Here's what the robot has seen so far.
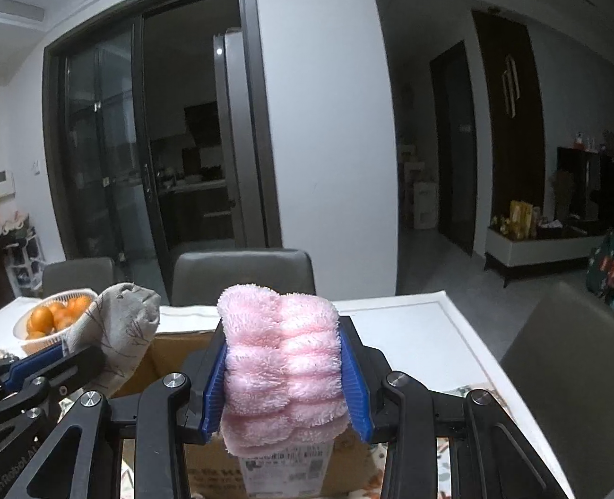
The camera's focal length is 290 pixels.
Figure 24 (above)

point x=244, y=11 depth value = 1.058m.
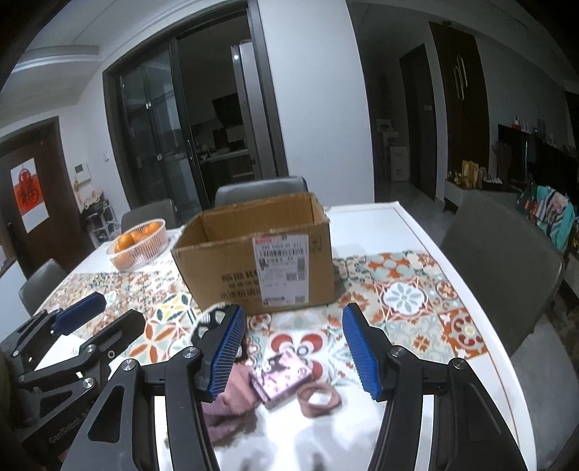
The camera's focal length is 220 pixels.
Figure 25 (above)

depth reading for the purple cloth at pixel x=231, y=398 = 0.204m.
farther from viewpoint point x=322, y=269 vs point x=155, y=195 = Point x=155, y=195.
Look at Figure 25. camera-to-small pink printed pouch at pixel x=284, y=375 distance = 0.235m.
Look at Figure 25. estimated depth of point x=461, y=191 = 1.662m.
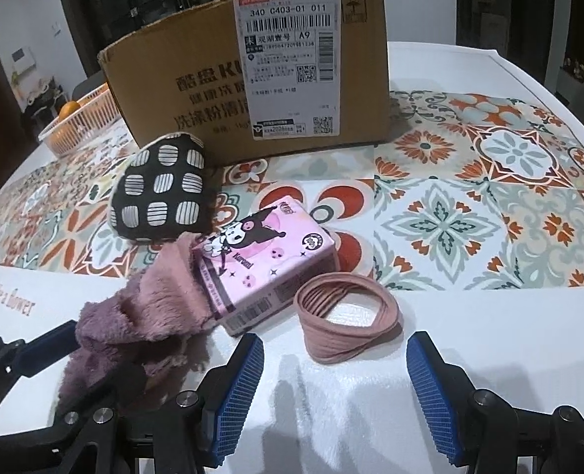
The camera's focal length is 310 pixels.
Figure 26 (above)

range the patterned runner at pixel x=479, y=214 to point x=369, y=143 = 0.118m.
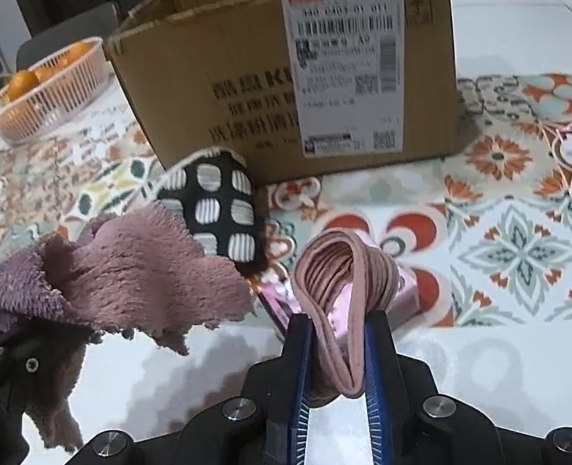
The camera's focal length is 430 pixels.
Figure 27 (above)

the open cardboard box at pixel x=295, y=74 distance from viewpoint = 0.265m.
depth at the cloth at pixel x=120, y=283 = 0.137m.
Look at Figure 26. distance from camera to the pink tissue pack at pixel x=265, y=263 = 0.152m.
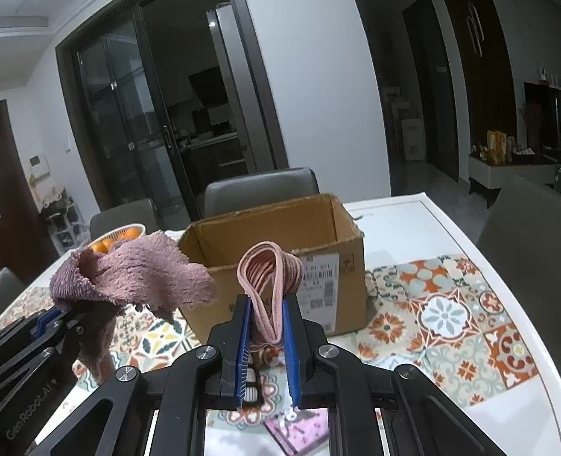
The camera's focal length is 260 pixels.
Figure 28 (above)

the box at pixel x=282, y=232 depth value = 0.414m.
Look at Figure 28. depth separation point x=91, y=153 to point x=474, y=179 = 0.296m.
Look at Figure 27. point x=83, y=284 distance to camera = 0.133m.
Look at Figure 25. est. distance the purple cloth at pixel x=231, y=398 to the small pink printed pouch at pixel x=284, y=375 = 0.069m.
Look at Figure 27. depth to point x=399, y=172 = 0.309m.
